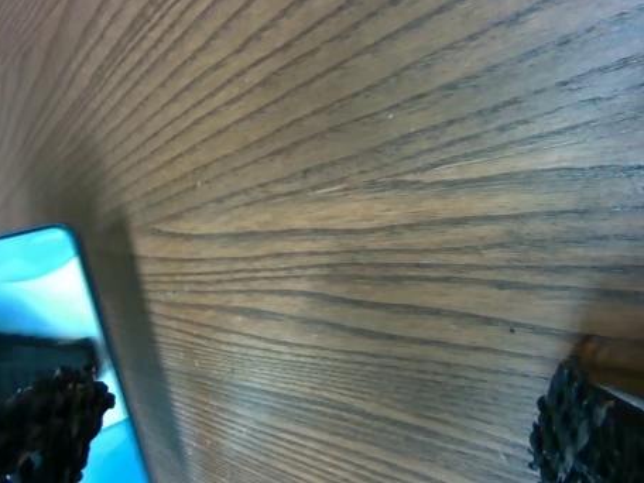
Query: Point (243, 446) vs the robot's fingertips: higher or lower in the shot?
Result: Lower.
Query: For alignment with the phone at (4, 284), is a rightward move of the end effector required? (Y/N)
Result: N
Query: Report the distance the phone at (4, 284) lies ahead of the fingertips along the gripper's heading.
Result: About 9.9 cm.
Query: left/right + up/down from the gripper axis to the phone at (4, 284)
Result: 14.2 cm to the left and 3.5 cm down.
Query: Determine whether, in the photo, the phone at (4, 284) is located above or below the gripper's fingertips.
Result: Above.
